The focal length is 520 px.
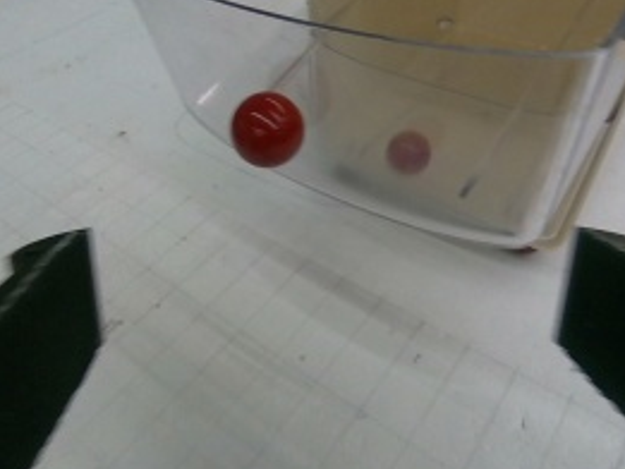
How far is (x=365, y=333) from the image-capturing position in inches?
8.33

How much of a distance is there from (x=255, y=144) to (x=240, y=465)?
115mm

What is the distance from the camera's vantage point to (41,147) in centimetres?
30.8

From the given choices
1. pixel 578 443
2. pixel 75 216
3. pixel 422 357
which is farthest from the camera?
pixel 75 216

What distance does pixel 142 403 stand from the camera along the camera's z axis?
191 mm

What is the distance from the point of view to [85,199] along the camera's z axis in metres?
0.273

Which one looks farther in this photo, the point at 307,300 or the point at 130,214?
the point at 130,214

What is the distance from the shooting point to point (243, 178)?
282 mm

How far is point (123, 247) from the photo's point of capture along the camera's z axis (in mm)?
247

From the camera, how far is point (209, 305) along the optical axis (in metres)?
0.222

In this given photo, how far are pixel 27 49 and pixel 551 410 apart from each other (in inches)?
17.26

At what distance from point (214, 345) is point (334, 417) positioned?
0.056m

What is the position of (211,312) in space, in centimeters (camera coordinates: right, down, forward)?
(-4.3, 3.3, 22.0)

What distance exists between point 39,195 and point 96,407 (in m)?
0.142

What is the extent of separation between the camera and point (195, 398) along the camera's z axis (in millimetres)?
192

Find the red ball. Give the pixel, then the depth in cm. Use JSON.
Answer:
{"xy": [267, 128], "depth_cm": 11.7}

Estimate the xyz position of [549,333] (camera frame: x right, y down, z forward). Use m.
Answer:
(0.092, 0.039, 0.211)

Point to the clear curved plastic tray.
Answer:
(389, 125)

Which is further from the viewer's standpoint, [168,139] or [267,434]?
[168,139]
